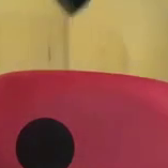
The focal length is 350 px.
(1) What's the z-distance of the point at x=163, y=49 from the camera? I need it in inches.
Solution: 9.1 in
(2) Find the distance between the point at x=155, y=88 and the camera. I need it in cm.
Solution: 10.6 cm
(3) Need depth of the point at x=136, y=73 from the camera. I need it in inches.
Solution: 9.3 in
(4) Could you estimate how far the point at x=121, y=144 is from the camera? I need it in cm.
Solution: 10.2 cm
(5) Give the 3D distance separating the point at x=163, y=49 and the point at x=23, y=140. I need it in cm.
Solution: 15.3 cm
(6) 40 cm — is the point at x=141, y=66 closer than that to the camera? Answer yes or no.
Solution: Yes
